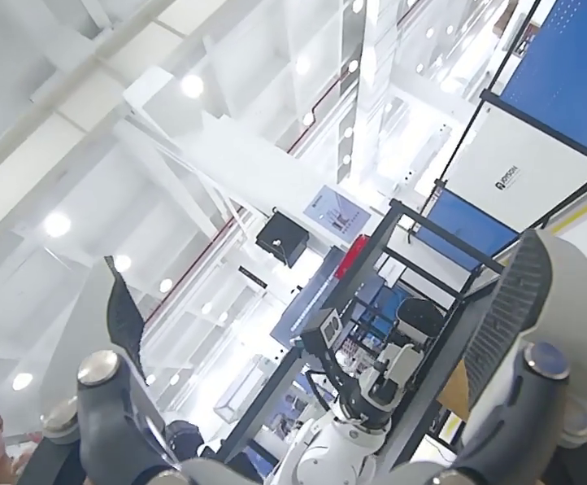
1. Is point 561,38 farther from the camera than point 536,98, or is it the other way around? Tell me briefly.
Point 536,98.
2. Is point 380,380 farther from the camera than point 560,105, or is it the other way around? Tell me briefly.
Point 560,105.
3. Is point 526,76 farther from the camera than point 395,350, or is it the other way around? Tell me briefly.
Point 526,76.
